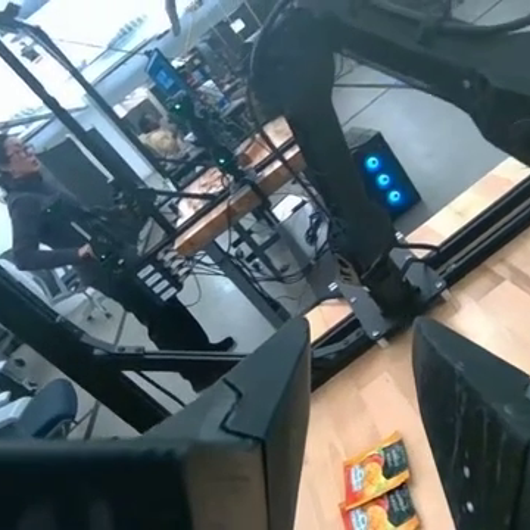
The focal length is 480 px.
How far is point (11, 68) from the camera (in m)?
1.676
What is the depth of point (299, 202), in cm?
360.0
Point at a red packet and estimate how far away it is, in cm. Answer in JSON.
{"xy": [376, 470], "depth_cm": 49.8}
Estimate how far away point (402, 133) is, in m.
3.902
